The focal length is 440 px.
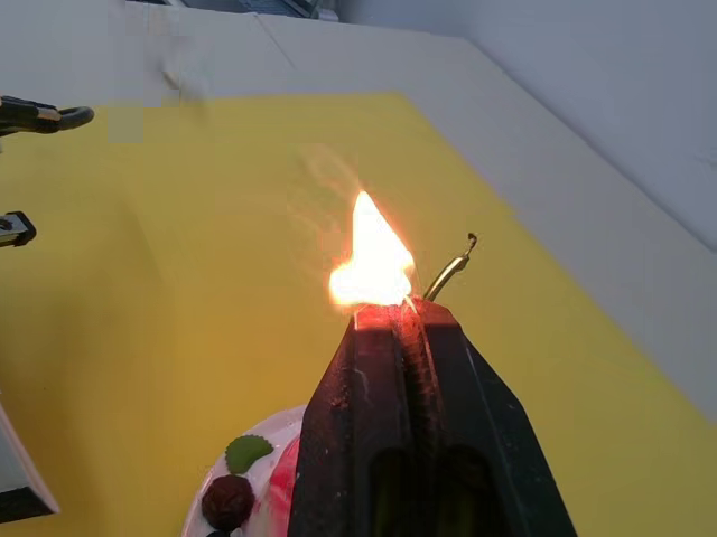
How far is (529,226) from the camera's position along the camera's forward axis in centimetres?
44.5

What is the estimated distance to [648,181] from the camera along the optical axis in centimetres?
61.9

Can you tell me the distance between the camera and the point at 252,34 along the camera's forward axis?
1.748 ft

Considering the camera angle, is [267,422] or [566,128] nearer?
[267,422]

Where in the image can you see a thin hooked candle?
(453, 265)

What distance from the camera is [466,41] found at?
0.75 meters

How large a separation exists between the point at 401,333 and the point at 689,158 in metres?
0.67

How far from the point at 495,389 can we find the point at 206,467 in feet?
0.63

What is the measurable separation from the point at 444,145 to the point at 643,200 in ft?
0.96

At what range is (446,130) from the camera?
522mm

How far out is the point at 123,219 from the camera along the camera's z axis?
0.949ft

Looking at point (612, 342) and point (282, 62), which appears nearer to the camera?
point (612, 342)

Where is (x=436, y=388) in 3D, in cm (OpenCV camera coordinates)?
(1.1, 1.8, 6.5)

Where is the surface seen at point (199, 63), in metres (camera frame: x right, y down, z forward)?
(-0.165, -0.210, 0.448)

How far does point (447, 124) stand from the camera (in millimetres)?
534

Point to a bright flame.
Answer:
[373, 263]

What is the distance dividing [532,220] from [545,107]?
1.186 ft

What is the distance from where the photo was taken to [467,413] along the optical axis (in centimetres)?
6.1

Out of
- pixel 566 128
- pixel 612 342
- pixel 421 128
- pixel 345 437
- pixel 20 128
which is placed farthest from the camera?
pixel 566 128
